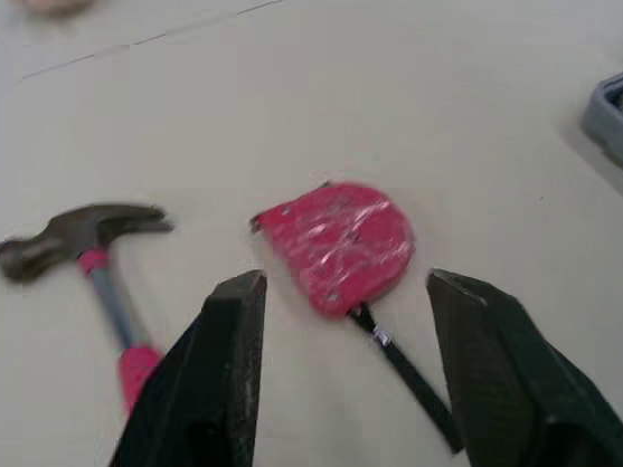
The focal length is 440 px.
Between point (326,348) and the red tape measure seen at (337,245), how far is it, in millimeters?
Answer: 44 mm
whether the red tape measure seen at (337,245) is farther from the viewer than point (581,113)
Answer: no
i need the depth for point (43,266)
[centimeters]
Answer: 20.0 cm
